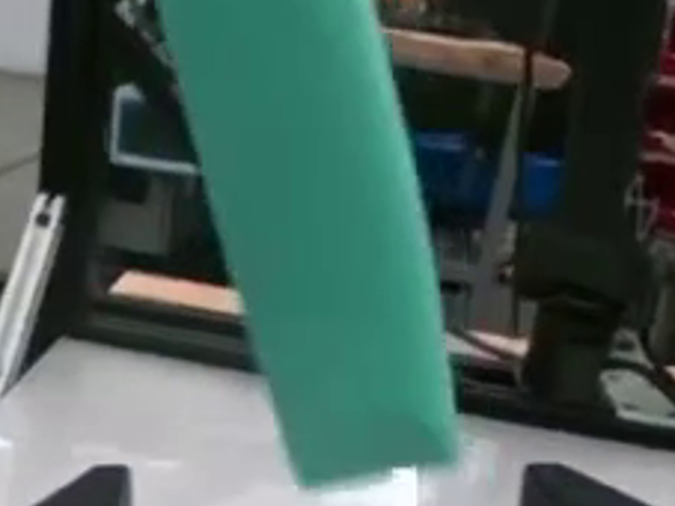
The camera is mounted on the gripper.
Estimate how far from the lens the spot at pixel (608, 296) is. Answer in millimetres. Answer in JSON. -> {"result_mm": 652}
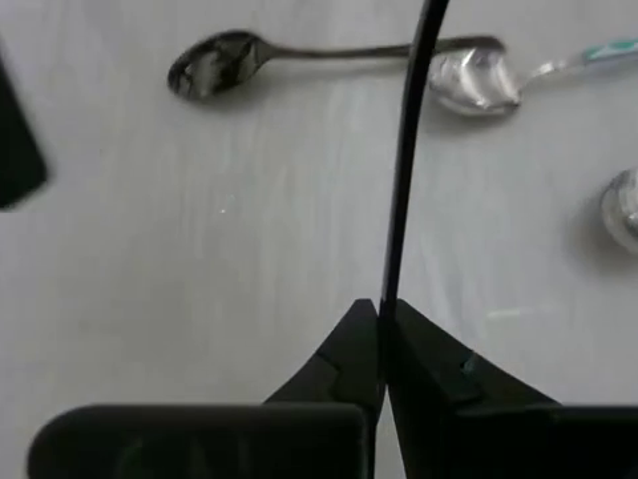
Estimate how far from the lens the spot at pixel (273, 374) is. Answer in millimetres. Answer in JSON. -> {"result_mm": 169}
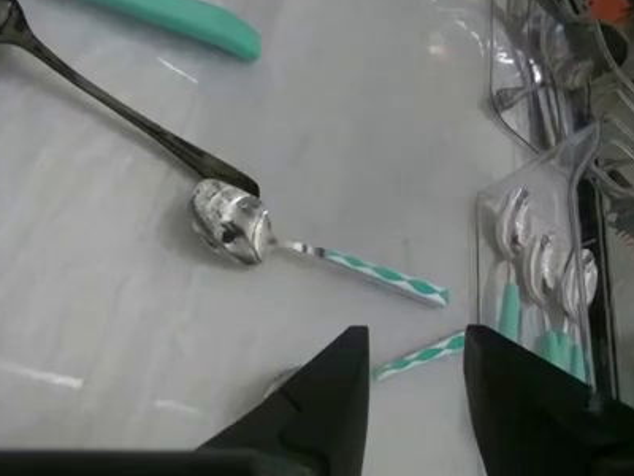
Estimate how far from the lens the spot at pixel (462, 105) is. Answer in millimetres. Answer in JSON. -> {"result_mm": 417}
